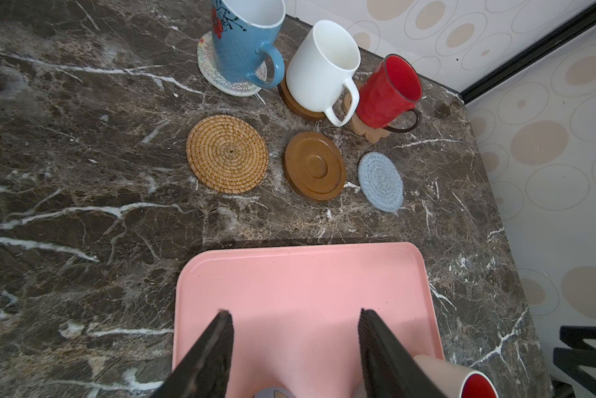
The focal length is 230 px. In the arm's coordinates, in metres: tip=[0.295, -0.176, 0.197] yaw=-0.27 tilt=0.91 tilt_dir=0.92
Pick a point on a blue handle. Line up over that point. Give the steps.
Blue handle: at (265, 48)
Going straight down, the gripper lands at: (220, 303)
Offset right in the picture ≈ 0.010 m
Offset up in the picture ≈ 0.260 m
Picture right, in the arm's axes = (cos(yaw), sin(yaw)) = (cos(-0.27), sin(-0.27)) = (0.964, -0.267)
Picture up, in the arm's axes = (-sin(yaw), cos(yaw)) = (0.267, 0.964)
Move = offset right * picture right + offset up * picture up = 0.010 * (0.964, -0.267) + 0.260 * (0.267, 0.964) = (0.079, 0.248) m
Goal = tip + move = (0.295, -0.176) + (0.079, 0.248) = (0.374, 0.072) m
Length of the move = sqrt(0.079^2 + 0.248^2) = 0.260 m
Lined up before the move (within 0.02 m)? 0.260 >= 0.02, so no
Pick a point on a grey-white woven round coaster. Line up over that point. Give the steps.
Grey-white woven round coaster: at (380, 178)
Going straight down, the gripper lands at: (220, 303)
Offset right in the picture ≈ 0.261 m
Offset up in the picture ≈ 0.186 m
Picture right, in the arm's axes = (cos(yaw), sin(yaw)) = (cos(-0.27), sin(-0.27)) = (0.964, -0.267)
Picture up, in the arm's axes = (-sin(yaw), cos(yaw)) = (0.267, 0.964)
Move = offset right * picture right + offset up * picture up = 0.261 * (0.964, -0.267) + 0.186 * (0.267, 0.964) = (0.301, 0.110) m
Goal = tip + move = (0.295, -0.176) + (0.301, 0.110) = (0.596, -0.066) m
Length of the move = sqrt(0.301^2 + 0.110^2) = 0.320 m
Lined up before the move (within 0.02 m)? 0.320 >= 0.02, so no
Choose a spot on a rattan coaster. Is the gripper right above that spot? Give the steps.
Rattan coaster: at (228, 156)
Going straight down, the gripper lands at: (220, 303)
Offset right in the picture ≈ -0.008 m, after correcting for the viewing angle (in raw pixels, the point is right of the landing spot)
Offset up in the picture ≈ 0.168 m
Picture right, in the arm's axes = (cos(yaw), sin(yaw)) = (cos(-0.27), sin(-0.27)) = (0.964, -0.267)
Picture up, in the arm's axes = (-sin(yaw), cos(yaw)) = (0.267, 0.964)
Move = offset right * picture right + offset up * picture up = -0.008 * (0.964, -0.267) + 0.168 * (0.267, 0.964) = (0.037, 0.164) m
Goal = tip + move = (0.295, -0.176) + (0.037, 0.164) = (0.332, -0.012) m
Length of the move = sqrt(0.037^2 + 0.164^2) = 0.168 m
Lined up (within 0.02 m)? 0.168 >= 0.02, so no
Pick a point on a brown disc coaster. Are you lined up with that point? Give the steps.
Brown disc coaster: at (312, 159)
Going straight down, the gripper lands at: (220, 303)
Offset right in the picture ≈ 0.121 m
Offset up in the picture ≈ 0.192 m
Picture right, in the arm's axes = (cos(yaw), sin(yaw)) = (cos(-0.27), sin(-0.27)) = (0.964, -0.267)
Picture up, in the arm's axes = (-sin(yaw), cos(yaw)) = (0.267, 0.964)
Move = offset right * picture right + offset up * picture up = 0.121 * (0.964, -0.267) + 0.192 * (0.267, 0.964) = (0.168, 0.153) m
Goal = tip + move = (0.295, -0.176) + (0.168, 0.153) = (0.463, -0.023) m
Length of the move = sqrt(0.168^2 + 0.153^2) = 0.227 m
Lined up (within 0.02 m)? 0.227 >= 0.02, so no
